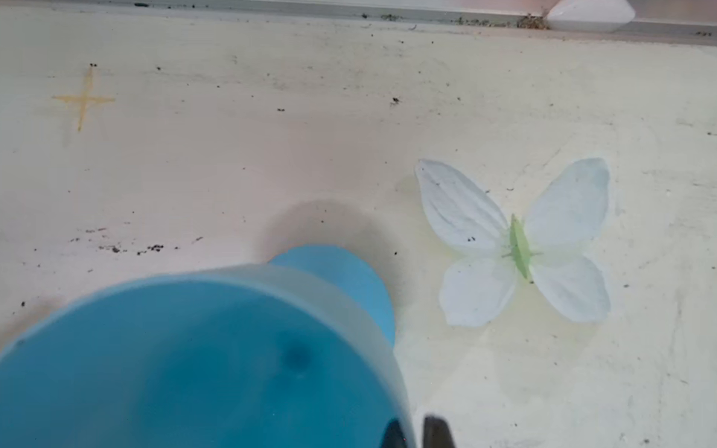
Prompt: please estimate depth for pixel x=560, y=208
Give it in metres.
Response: 0.259 metres.

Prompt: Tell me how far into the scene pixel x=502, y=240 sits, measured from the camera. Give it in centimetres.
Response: 26.1 centimetres.

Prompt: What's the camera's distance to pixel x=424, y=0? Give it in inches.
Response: 11.6 inches.

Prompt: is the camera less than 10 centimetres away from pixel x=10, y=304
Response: No.

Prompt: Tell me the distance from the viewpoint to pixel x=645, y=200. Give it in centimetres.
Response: 25.5 centimetres.

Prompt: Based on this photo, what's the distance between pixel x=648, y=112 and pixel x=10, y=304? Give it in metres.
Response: 0.353 metres.

